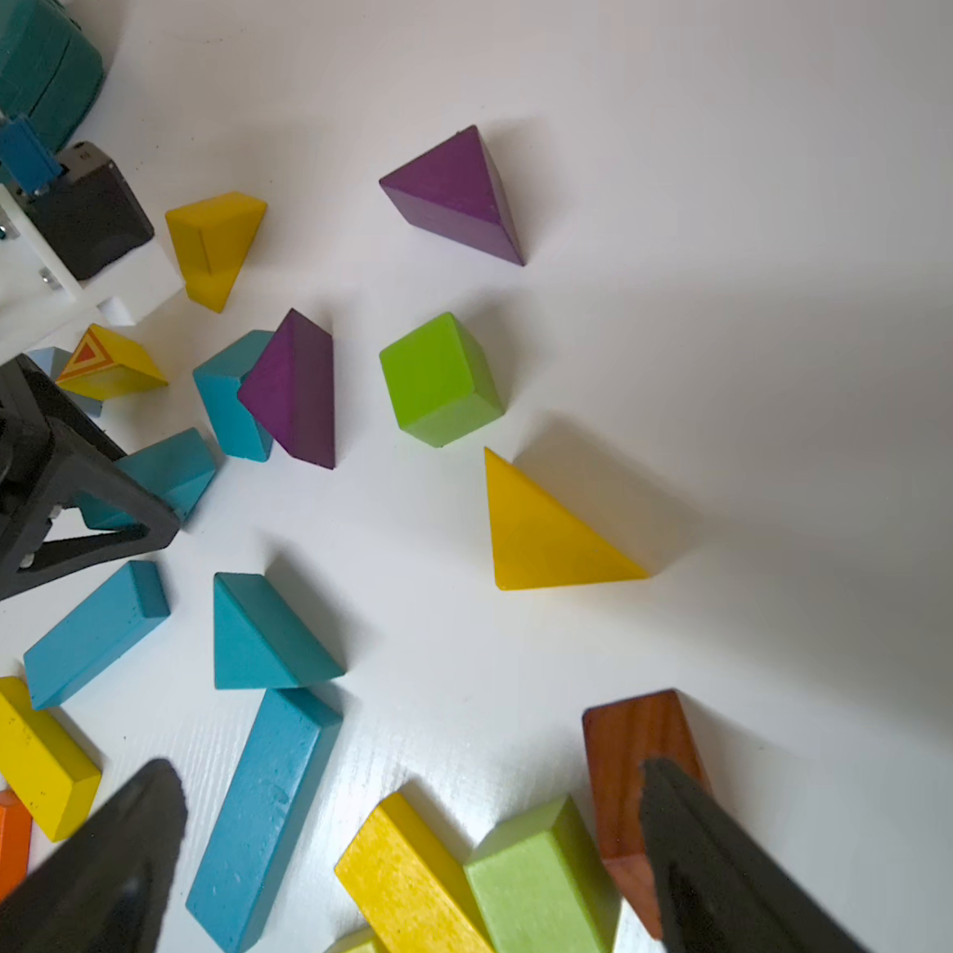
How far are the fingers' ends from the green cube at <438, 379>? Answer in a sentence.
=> From the fingertips, the distance to the green cube at <438, 379> comes to 12 cm.
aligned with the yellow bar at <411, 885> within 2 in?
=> no
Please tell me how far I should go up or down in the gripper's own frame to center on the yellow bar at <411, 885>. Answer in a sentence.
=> In the gripper frame, the vertical correction needed to align with the yellow bar at <411, 885> is 10 cm down.
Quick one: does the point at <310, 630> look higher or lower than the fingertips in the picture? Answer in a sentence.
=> The point at <310, 630> is higher in the picture.
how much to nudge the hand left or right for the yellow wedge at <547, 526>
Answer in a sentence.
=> Centering the tool tip on the yellow wedge at <547, 526> calls for a sideways translation of 4 cm to the right.
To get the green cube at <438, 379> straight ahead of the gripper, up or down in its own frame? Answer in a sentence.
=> In the end effector's frame, the vertical direction toward the green cube at <438, 379> is up.
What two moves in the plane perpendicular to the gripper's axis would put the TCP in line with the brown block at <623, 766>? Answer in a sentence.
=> In the gripper's own frame, pointing the fingers straight at the brown block at <623, 766> calls for a shift of 6 cm to the right and 5 cm down.
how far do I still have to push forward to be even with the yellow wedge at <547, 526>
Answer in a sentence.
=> In the gripper's forward direction, the gap from the tips to the yellow wedge at <547, 526> measures 8 cm.
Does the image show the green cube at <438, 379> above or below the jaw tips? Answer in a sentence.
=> The green cube at <438, 379> appears above the jaw tips in the image.
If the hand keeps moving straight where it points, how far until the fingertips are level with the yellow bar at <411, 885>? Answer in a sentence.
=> Ignoring sideways offset, the yellow bar at <411, 885> is ahead of the fingertips along the approach axis by 4 cm.
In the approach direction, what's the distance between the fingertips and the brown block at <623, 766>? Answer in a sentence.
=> The along-axis distance from the fingertips to the brown block at <623, 766> works out to 4 cm.
